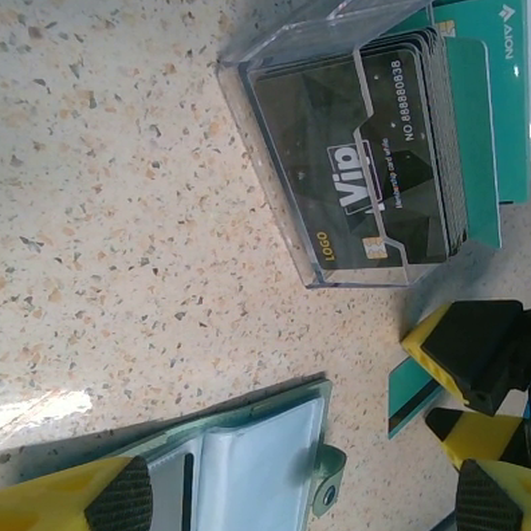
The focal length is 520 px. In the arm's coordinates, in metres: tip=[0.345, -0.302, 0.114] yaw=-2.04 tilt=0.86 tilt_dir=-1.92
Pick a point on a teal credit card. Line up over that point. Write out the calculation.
Teal credit card: at (488, 18)
Going straight down, the gripper lands at: (50, 325)
Gap right in the image ≈ 0.142 m
Gap up in the image ≈ 0.088 m
Image right, in the arm's axes = (cos(yaw), sin(yaw)) = (cos(-2.04), sin(-2.04)) = (-0.452, -0.892)
Image up, in the arm's axes = (-sin(yaw), cos(yaw)) = (0.892, -0.452)
Move = gap right × image right + gap up × image up = 0.142 × (-0.452, -0.892) + 0.088 × (0.892, -0.452) = (0.014, -0.166) m
New position = tip + move = (0.345, -0.302) + (0.014, -0.166) = (0.359, -0.468) m
Length of the move = √(0.014² + (-0.166)²) = 0.167 m
Lined up to begin with (within 0.02 m)? 0.167 ≥ 0.02, so no
